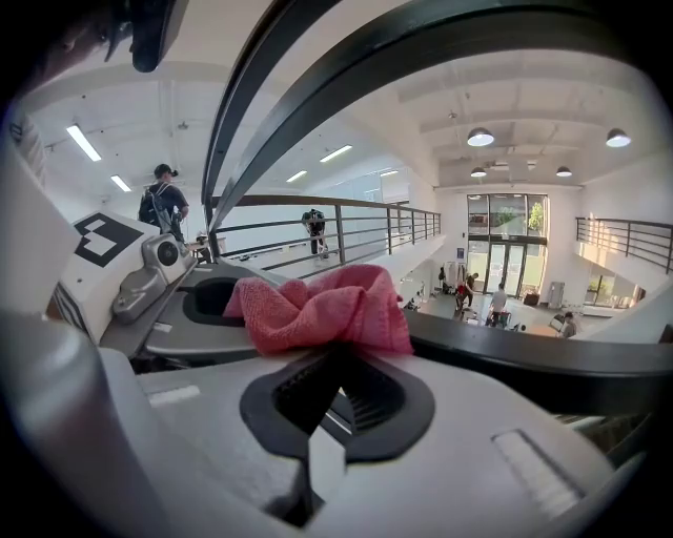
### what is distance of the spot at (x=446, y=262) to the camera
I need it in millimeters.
6130

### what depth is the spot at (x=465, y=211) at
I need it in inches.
207.4

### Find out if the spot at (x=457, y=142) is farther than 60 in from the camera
yep

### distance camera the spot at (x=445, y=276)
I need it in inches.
242.2

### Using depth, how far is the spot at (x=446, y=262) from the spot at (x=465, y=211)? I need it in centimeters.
223.9

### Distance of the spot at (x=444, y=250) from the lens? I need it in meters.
6.137

